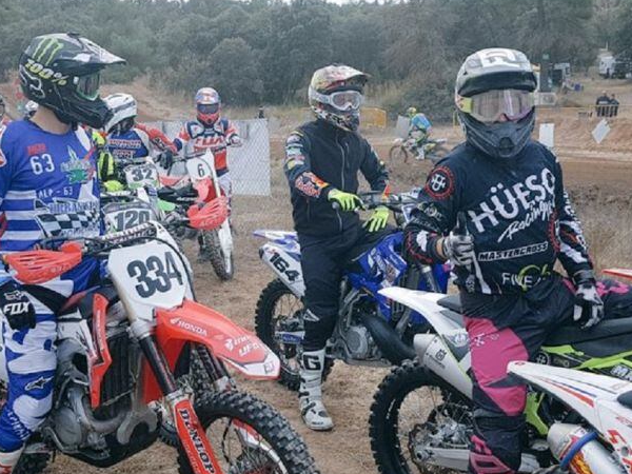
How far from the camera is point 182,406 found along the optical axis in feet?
11.0

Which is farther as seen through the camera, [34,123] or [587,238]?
[587,238]

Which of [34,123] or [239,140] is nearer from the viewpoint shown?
[34,123]

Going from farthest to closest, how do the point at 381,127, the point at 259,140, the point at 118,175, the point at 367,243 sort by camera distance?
the point at 381,127 → the point at 259,140 → the point at 118,175 → the point at 367,243

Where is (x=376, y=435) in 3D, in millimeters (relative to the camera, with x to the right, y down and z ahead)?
(306, 997, 4189)

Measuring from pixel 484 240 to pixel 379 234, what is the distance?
1919 mm

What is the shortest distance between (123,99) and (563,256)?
6.82m

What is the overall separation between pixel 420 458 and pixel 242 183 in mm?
14191

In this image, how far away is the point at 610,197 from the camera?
14718 millimetres

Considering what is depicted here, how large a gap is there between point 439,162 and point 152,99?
47.8m

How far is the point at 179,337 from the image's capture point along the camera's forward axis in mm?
3387

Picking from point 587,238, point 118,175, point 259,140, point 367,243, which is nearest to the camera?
point 367,243

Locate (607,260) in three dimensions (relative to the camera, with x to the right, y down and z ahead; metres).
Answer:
(3.13, 0.25, 8.87)

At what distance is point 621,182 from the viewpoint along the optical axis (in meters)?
17.7

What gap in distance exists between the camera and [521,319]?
3.44m

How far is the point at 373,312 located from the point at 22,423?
7.64 ft

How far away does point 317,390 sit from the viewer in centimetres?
547

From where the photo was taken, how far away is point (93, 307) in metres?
3.59

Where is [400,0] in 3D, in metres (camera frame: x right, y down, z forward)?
(4.76, -13.22, 46.53)

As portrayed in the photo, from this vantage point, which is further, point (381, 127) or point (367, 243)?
point (381, 127)

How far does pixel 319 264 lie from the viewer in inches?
209

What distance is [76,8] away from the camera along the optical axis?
73548 mm

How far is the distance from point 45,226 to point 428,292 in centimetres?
214
